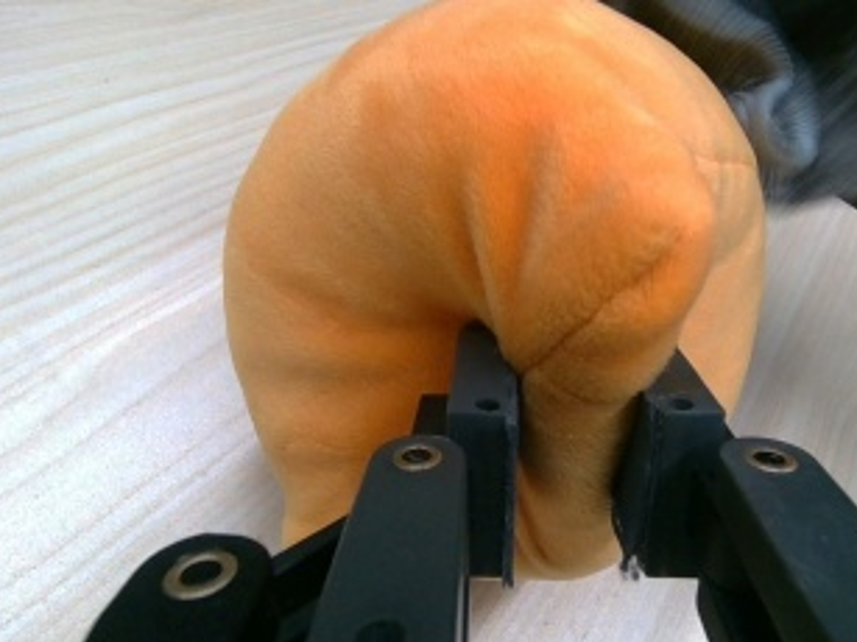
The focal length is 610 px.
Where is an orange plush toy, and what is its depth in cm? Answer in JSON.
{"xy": [503, 182], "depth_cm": 7.7}
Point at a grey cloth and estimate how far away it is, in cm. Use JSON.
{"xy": [824, 71], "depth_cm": 16.1}
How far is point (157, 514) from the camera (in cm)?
14.5
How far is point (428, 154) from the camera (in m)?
0.079
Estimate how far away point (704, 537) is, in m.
0.076
